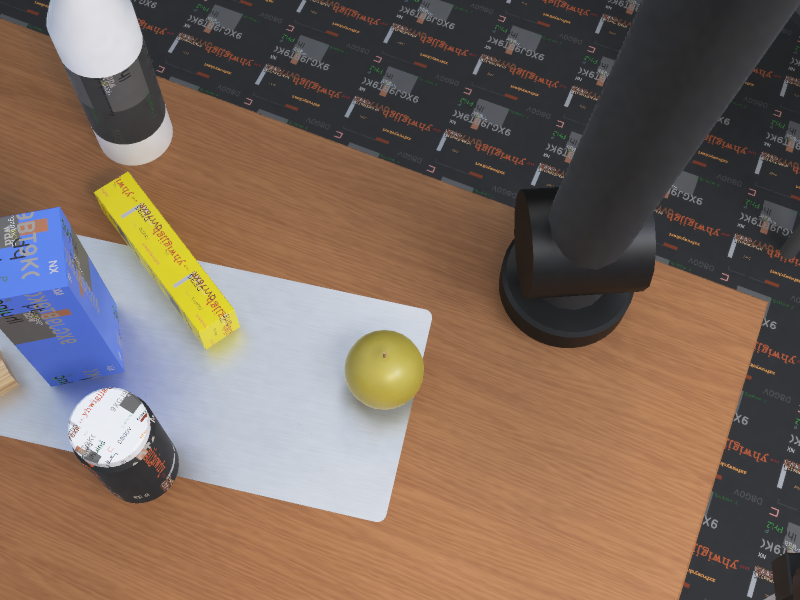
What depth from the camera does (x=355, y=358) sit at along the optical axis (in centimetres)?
93.0

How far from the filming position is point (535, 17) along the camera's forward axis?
2051mm

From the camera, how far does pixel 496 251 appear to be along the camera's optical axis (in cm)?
104.0

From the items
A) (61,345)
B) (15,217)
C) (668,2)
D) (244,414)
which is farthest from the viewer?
(244,414)

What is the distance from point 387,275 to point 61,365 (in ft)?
1.031

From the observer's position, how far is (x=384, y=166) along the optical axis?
3.535 ft

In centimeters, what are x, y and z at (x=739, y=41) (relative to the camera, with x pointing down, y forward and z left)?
(-13.2, 53.6, -17.3)

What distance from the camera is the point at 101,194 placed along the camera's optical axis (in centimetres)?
100.9

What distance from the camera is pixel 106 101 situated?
3.179 ft

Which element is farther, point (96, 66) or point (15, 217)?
point (96, 66)

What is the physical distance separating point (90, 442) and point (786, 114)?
5.152 feet

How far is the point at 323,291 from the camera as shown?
101.9 cm

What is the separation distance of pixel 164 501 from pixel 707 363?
51.8 cm

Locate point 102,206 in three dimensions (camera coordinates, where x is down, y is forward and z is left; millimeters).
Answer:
(-91, 1020, 289)

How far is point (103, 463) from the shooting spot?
0.814 metres

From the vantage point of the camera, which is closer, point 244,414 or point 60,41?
point 60,41

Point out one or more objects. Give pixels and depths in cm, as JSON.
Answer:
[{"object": "box", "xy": [56, 300], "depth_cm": 82.2}]

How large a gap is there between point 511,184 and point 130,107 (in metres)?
1.020
